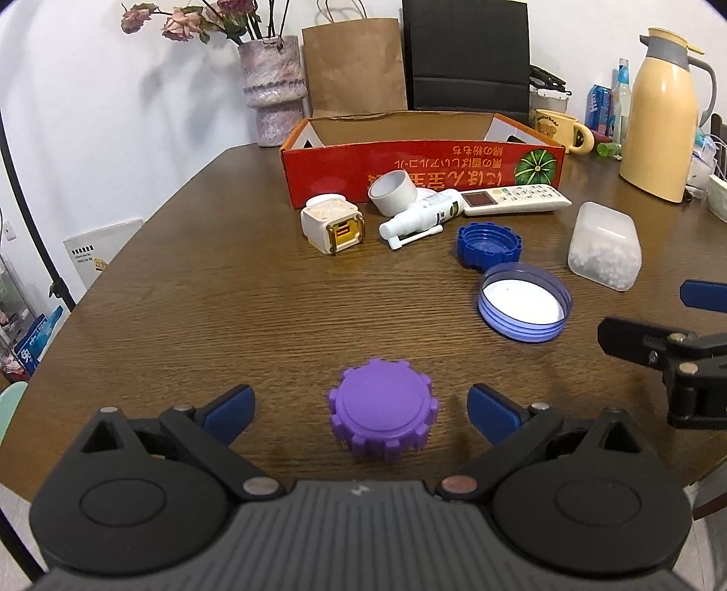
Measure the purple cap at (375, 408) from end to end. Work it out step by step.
Actual size ≈ 5.2 cm
Opposite edges: (329, 405), (436, 413)
Size in pixels = √((436 - 329)² + (413 - 405)²) = 107 px
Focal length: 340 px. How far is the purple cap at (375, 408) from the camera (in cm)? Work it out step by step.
Depth = focal length × actual size / size in pixels = 340 × 5.2 / 107 = 16.5 cm
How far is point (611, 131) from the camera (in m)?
0.62
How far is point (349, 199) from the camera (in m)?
0.36
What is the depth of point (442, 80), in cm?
54.9
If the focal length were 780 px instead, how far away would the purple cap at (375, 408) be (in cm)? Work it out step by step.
Depth = focal length × actual size / size in pixels = 780 × 5.2 / 107 = 37.9 cm
